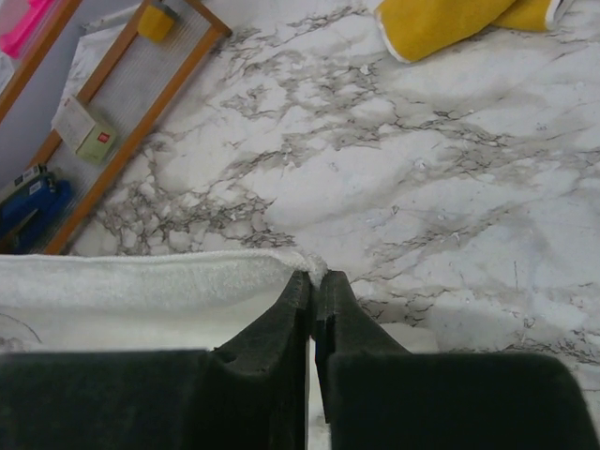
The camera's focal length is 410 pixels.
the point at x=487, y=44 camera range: 33.2 cm
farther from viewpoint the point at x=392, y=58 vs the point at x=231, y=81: the point at x=231, y=81
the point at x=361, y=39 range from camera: 40.9 cm
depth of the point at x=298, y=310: 10.1 cm
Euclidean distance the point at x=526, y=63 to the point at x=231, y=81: 33.2 cm
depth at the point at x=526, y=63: 31.0 cm
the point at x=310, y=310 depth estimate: 11.0 cm
